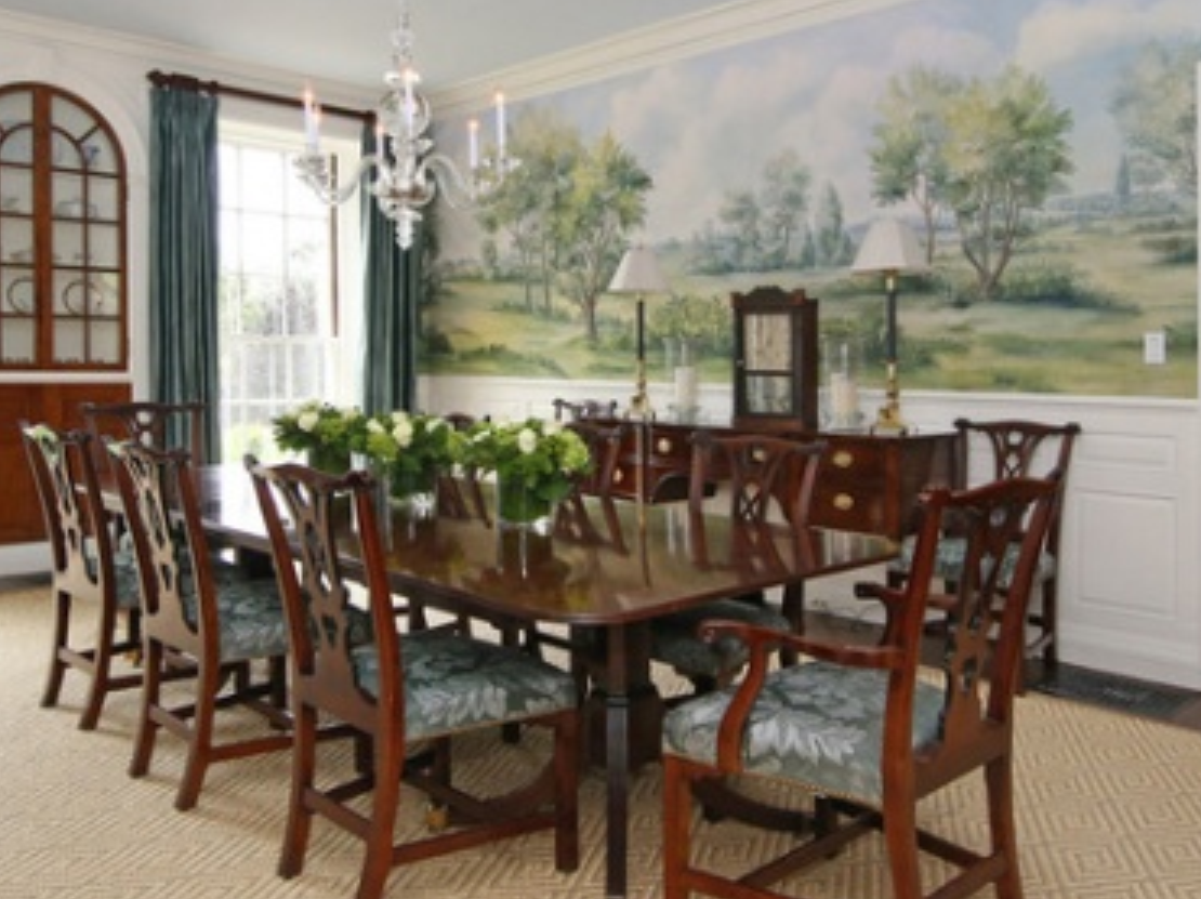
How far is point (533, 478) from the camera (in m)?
3.166
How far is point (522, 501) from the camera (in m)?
3.193
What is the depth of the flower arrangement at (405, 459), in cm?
341.0
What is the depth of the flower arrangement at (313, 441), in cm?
367.0
